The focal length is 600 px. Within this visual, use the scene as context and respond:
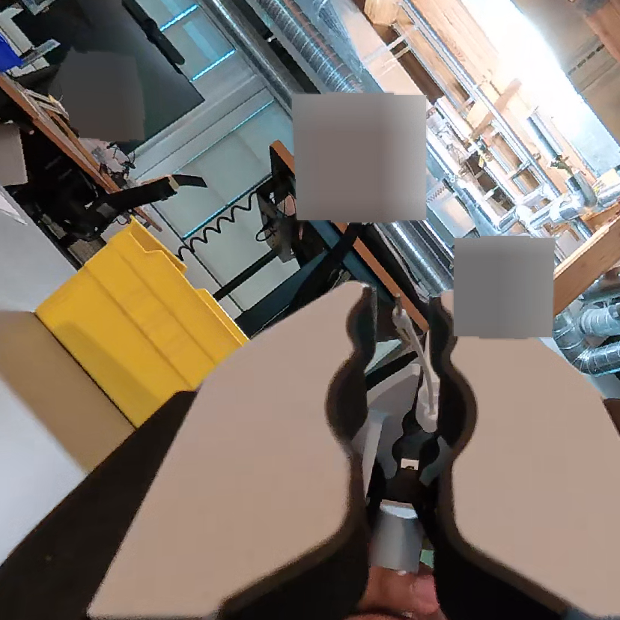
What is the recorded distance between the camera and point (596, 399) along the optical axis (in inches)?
3.38

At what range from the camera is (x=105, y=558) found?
0.074m

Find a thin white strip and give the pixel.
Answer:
(424, 368)

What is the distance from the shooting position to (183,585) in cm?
6.9

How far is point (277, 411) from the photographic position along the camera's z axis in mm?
92

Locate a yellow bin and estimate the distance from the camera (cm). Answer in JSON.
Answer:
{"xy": [138, 317], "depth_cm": 49.0}

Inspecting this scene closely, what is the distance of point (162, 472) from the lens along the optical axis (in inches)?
3.32

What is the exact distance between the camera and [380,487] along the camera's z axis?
0.288 meters

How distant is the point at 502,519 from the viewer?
7.0 centimetres

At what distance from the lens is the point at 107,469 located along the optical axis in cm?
8.7
